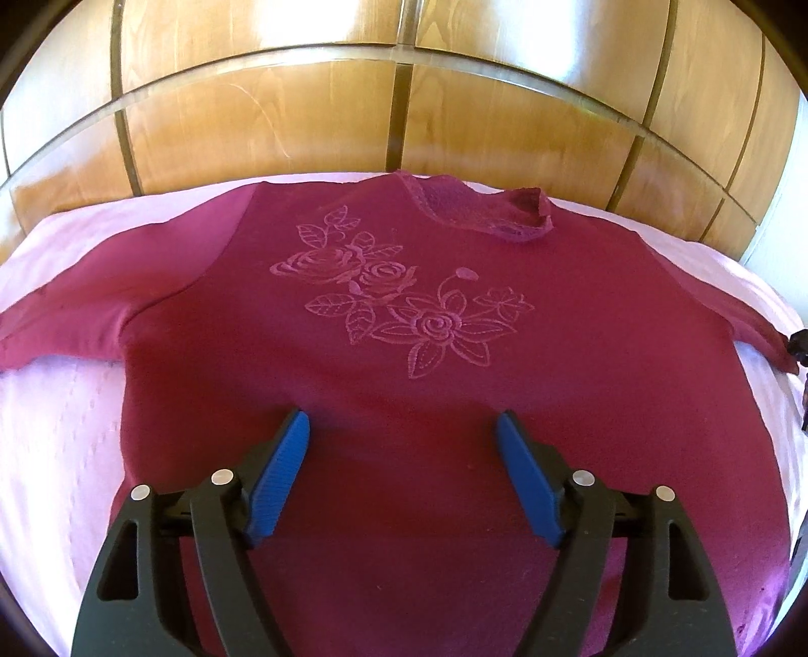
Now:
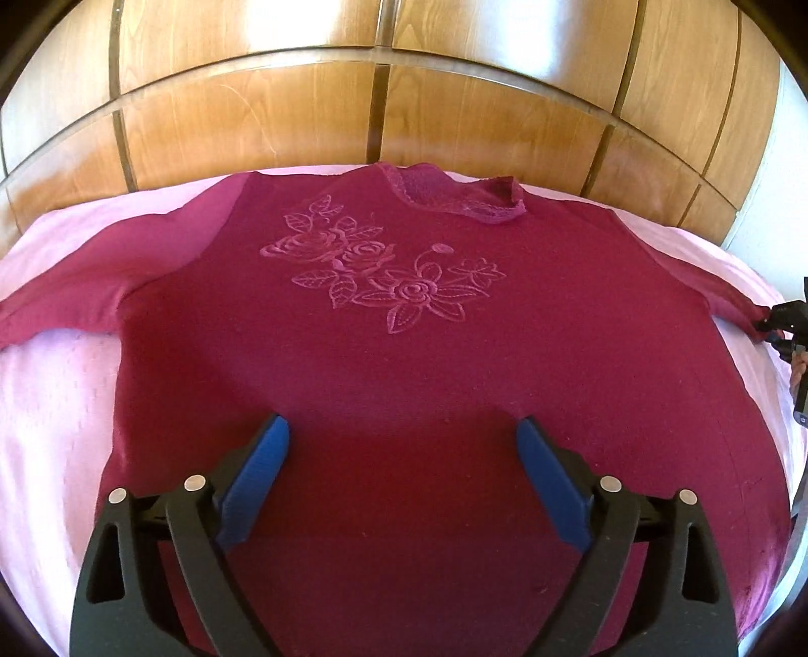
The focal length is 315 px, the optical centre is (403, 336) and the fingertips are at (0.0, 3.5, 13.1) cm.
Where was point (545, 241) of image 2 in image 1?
[572, 264]
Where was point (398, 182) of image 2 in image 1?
[419, 193]
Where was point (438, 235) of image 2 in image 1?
[462, 257]
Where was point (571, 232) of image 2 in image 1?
[599, 254]
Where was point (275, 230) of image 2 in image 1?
[288, 245]
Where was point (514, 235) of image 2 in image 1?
[542, 257]
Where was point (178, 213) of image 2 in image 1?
[182, 225]
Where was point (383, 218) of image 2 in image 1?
[404, 234]
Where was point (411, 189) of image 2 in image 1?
[433, 202]
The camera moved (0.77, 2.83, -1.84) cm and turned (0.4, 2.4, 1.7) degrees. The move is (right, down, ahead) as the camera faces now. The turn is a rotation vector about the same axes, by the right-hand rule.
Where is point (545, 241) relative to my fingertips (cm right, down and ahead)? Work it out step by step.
Match in image 1: (572, 264)
Lens distortion: too large to triangulate
Depth ≈ 21.1 cm
Right of the camera ≈ 10.6 cm
Down from the camera ≈ -7.2 cm
Offset = (right, down, depth) - fingertips = (10.6, -7.2, 21.1) - (0.0, 3.5, 13.1) = (10.6, -10.7, 8.0) cm
Between the fingers? no
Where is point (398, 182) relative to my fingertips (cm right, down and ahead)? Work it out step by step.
Match in image 1: (419, 193)
Lens distortion: too large to triangulate
Depth ≈ 24.1 cm
Right of the camera ≈ -0.4 cm
Down from the camera ≈ -12.9 cm
Offset = (right, down, depth) - fingertips = (-0.4, -12.9, 24.1) - (0.0, 3.5, 13.1) = (-0.4, -16.4, 11.0) cm
Between the fingers? no
